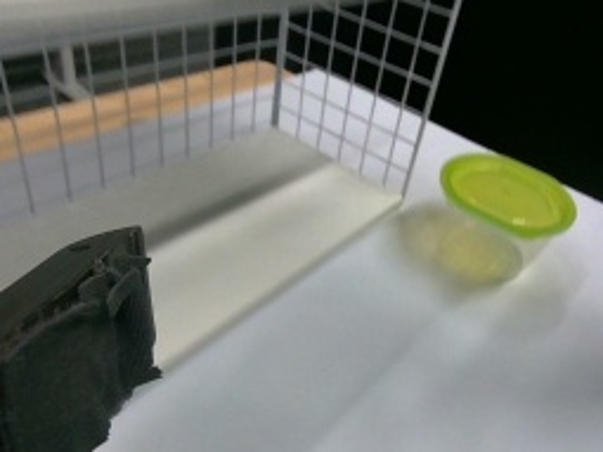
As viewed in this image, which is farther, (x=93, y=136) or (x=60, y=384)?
(x=93, y=136)

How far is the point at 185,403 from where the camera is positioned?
10.79 inches

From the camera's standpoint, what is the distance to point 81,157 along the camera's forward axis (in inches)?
17.02

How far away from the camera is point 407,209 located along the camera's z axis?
1.455ft

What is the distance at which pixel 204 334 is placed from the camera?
0.970ft

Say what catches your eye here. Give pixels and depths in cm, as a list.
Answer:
- small lidded cup [493, 216]: 34.1 cm

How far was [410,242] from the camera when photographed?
1.338ft

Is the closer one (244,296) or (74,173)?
(244,296)

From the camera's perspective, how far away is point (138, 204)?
378mm

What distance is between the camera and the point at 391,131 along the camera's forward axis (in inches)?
22.20

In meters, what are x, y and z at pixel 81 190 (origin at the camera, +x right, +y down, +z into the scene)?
(-0.156, -0.025, 0.382)

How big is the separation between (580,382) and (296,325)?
0.613 ft

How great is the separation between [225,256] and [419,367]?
0.474 feet

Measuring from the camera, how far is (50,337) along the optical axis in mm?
64

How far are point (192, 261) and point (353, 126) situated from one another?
28.3cm

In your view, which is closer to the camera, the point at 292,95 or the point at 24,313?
the point at 24,313

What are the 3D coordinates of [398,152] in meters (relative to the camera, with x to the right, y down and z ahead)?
(0.101, -0.076, 0.524)

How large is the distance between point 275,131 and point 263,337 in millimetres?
238
